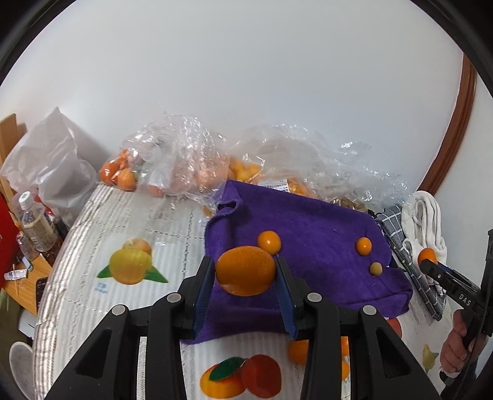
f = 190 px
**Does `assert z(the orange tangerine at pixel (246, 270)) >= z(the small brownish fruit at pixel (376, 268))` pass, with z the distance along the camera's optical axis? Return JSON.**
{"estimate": "no"}

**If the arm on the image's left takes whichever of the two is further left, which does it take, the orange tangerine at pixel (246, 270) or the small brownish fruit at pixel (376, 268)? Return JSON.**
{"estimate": "the orange tangerine"}

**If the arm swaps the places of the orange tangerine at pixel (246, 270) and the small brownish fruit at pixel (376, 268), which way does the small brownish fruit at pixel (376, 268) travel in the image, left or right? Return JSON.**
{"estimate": "left"}

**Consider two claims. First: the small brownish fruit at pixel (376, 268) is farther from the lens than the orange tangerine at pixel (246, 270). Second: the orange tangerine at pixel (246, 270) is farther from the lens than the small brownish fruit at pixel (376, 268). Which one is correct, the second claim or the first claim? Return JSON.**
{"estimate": "the first claim"}

